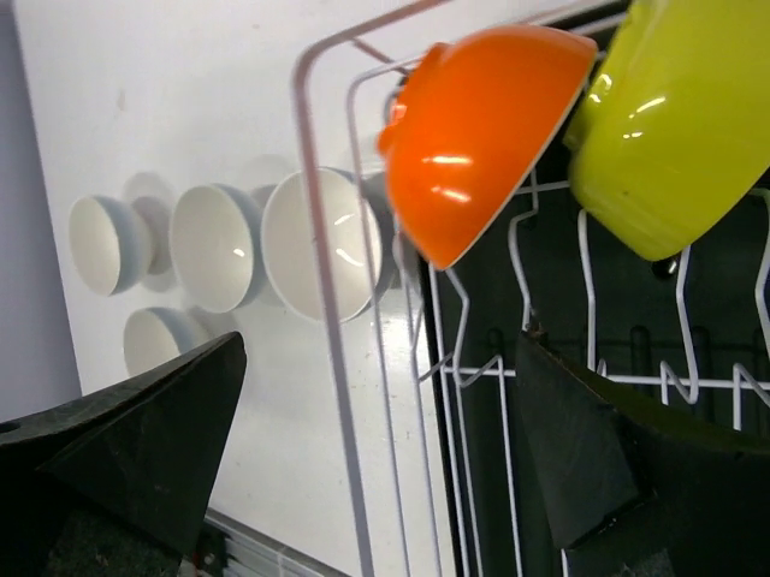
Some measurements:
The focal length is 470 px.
Measured only along the gripper's pointing direction, how far away from the fingertips is the orange bowl at <487, 99>? 8.4 centimetres
Give me the side offset to the orange bowl at <487, 99>, measured from the fingertips. Right: 3.9 centimetres
I'd like the distance from the camera to the dish rack at <560, 257>. 27.4 centimetres
Looking at the image, is the dish rack at <560, 257> situated on the gripper's left or right? Right
